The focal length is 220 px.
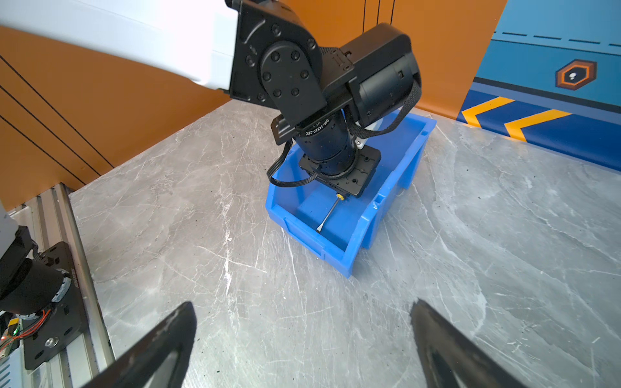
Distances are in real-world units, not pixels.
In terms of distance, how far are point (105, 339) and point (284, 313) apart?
25.6cm

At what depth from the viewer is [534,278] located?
0.281 m

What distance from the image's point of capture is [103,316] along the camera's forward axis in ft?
1.058

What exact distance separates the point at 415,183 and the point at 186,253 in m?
0.422

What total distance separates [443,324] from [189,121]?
0.775m

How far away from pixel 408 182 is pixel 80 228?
0.636 m

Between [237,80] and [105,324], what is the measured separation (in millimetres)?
387

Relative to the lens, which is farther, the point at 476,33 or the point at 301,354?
the point at 476,33

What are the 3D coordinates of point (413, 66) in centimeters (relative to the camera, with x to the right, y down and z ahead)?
(9.3, -9.6, 18.4)

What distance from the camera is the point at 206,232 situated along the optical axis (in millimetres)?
391

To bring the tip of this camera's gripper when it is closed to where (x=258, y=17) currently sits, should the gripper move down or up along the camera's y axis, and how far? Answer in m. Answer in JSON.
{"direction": "up", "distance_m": 0.147}

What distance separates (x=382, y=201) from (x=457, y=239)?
0.170 m

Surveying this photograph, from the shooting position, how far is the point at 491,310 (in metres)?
0.266

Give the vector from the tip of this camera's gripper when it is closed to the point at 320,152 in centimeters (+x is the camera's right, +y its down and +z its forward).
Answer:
(1.8, -8.4, 13.1)

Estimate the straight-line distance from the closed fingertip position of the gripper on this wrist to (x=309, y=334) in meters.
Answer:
0.219

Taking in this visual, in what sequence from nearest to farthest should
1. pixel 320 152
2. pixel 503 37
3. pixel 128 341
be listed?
pixel 320 152
pixel 128 341
pixel 503 37

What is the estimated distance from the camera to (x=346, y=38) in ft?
1.992

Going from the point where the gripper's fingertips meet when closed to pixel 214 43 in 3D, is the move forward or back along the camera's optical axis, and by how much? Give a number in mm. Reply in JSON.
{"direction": "forward", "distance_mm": 41}

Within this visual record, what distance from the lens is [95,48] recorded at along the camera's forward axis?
0.129 meters

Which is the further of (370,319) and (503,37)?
(503,37)

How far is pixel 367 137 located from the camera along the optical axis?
23.6 centimetres

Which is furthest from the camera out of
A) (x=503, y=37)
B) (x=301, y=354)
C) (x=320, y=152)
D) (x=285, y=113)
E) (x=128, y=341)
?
(x=503, y=37)

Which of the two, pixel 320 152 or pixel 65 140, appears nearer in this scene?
pixel 320 152

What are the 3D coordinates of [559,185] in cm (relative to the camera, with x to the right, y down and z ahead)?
(42.3, -0.3, 35.9)

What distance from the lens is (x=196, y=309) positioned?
31.1 centimetres

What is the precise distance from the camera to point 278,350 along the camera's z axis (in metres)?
0.269

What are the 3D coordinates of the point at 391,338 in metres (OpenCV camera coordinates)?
(0.105, 0.170, 0.262)
